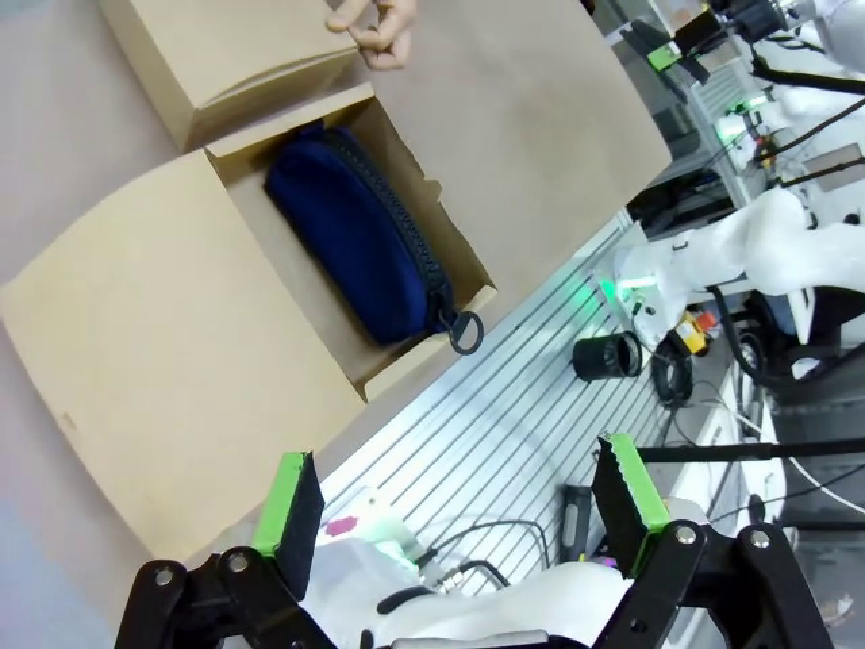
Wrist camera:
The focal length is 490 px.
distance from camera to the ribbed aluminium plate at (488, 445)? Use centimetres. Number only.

73.4

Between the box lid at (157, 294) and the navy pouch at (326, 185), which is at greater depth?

navy pouch

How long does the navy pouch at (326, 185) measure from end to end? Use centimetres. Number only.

22.0

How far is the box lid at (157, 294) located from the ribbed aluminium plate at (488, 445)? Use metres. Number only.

0.547

